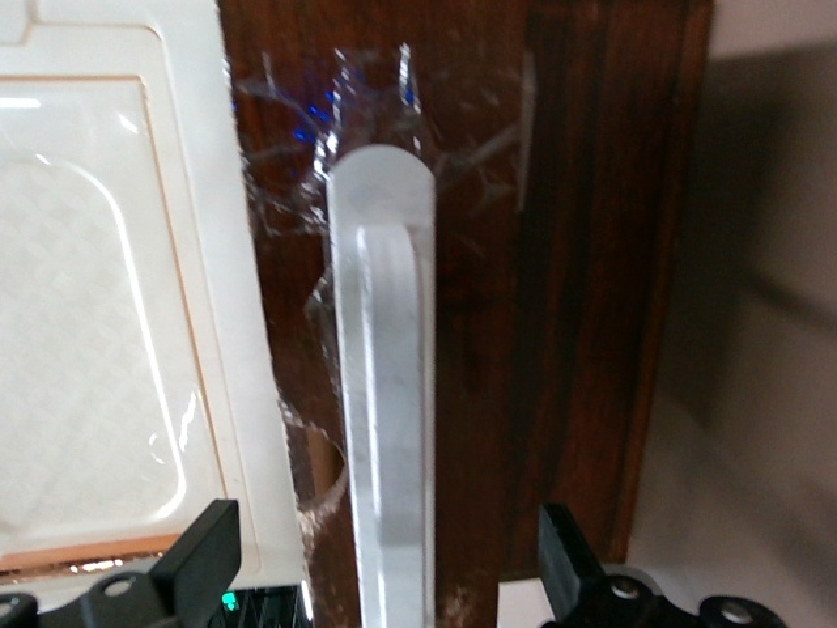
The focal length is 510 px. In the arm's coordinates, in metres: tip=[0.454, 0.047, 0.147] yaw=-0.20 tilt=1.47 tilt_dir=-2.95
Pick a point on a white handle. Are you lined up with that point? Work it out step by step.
White handle: pixel (382, 393)
Going straight down, the gripper lands at: (832, 437)
Error right in the picture ≈ 0.008 m, after correcting for the viewing angle (in raw pixels, the point is left of the landing spot)
Error up in the picture ≈ 0.045 m
Picture right, in the arm's axes = (cos(yaw), sin(yaw)) = (cos(-0.20), sin(-0.20)) = (0.980, -0.199)
Picture up, in the arm's axes = (-sin(yaw), cos(yaw)) = (0.199, 0.980)
Move = error right × picture right + error up × picture up = 0.008 × (0.980, -0.199) + 0.045 × (0.199, 0.980) = (0.017, 0.043) m
New position = tip + move = (0.454, 0.047) + (0.017, 0.043) = (0.471, 0.090) m
Distance to move = √(0.017² + 0.043²) = 0.046 m
Lined up (within 0.02 m)? 0.046 ≥ 0.02, so no
